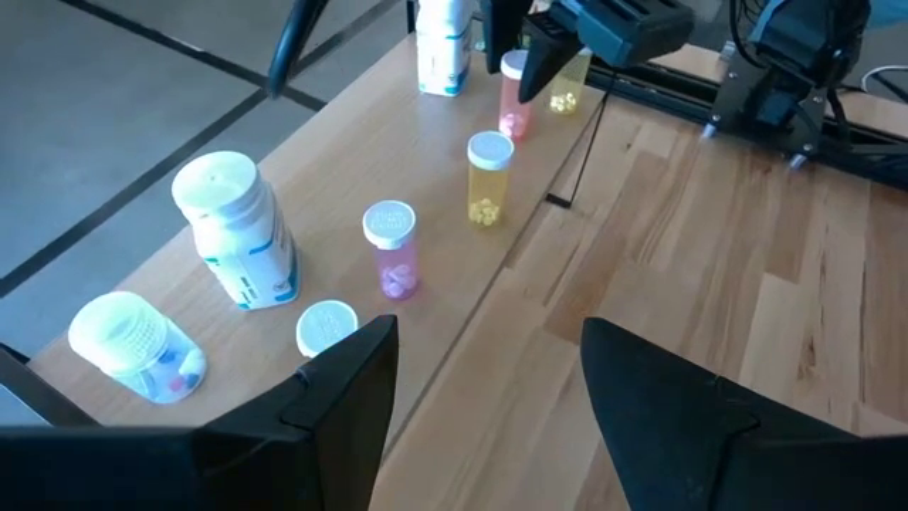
Should the gripper head right in the camera's view if it wants to get sideways closer to the pink bottle at [389, 219]? no
Answer false or true: in the wrist camera view, the gripper is to the left of the pink bottle at [389, 219]. false
